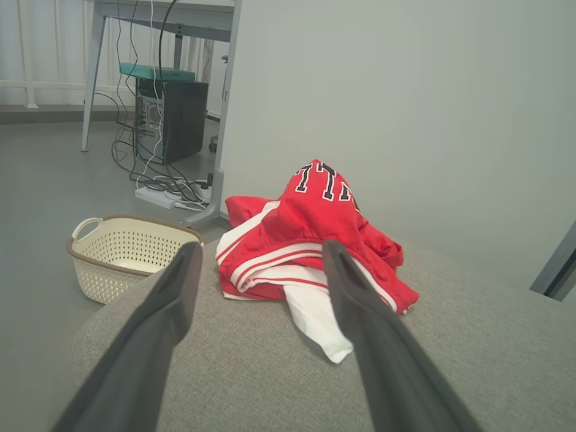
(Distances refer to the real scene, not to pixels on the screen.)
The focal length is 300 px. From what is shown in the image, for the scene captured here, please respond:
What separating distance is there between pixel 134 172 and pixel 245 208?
1.326 metres

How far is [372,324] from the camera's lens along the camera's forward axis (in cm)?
6.9

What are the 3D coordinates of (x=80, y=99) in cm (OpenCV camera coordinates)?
(-148.5, -84.3, 206.3)

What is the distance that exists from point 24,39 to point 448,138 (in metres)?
2.311

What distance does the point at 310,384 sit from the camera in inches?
9.24

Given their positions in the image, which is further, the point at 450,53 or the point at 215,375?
the point at 450,53

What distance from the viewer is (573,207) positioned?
644mm

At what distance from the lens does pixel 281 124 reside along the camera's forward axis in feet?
2.954

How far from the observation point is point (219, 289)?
31.3 centimetres

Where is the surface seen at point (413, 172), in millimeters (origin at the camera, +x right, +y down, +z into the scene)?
(309, -108, 772)

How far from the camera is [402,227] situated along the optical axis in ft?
2.691

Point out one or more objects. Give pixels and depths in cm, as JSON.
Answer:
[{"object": "computer tower", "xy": [172, 117], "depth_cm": 160.1}]

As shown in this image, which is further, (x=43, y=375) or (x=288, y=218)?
(x=43, y=375)

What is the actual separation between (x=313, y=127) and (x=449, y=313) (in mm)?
636

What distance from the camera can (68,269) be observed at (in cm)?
77.5

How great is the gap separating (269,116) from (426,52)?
42.7 cm

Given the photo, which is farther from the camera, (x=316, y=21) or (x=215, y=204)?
(x=215, y=204)

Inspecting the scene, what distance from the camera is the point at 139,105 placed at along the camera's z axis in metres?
1.562
